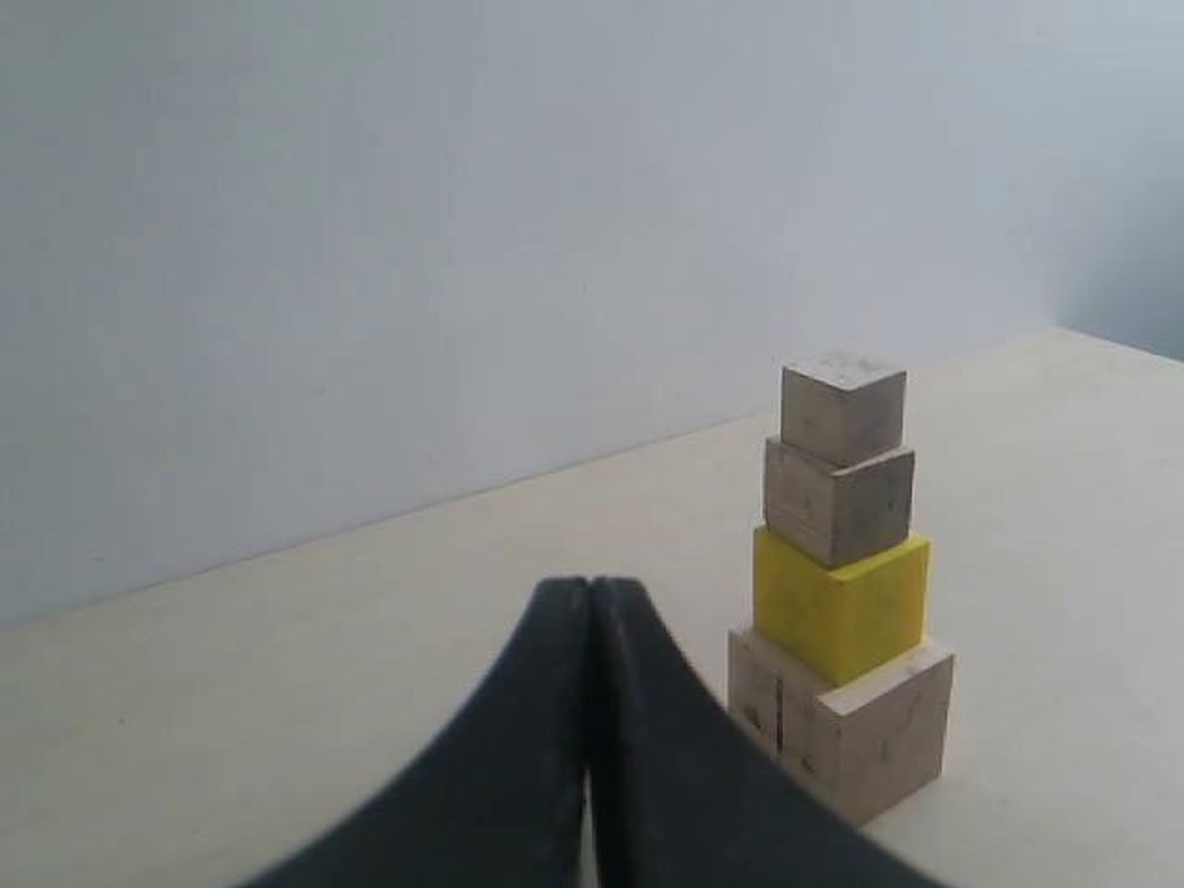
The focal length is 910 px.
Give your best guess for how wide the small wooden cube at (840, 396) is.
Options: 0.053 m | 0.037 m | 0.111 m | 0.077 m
0.053 m
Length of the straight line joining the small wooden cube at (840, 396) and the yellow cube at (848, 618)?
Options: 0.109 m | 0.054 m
0.109 m
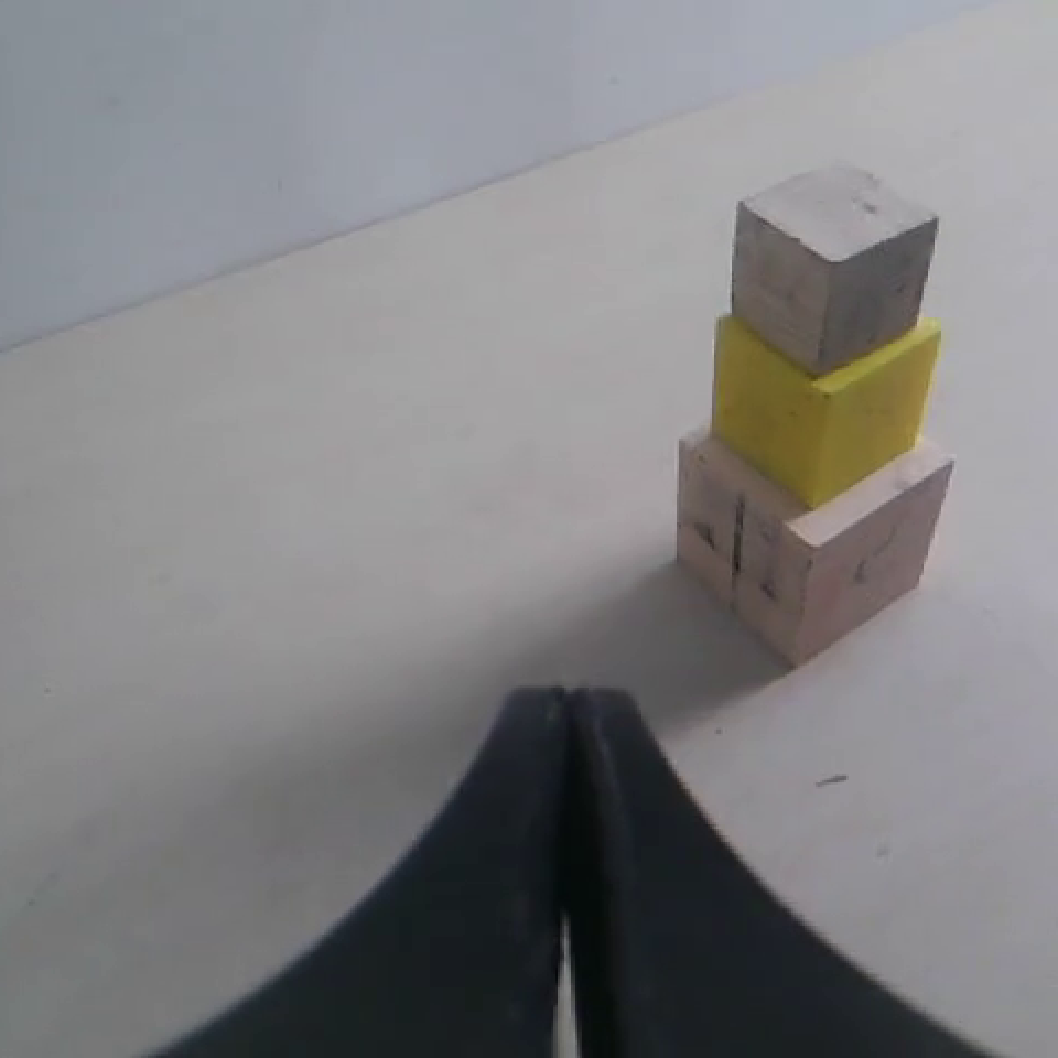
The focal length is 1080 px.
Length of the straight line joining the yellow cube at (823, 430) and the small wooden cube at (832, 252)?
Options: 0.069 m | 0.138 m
0.069 m
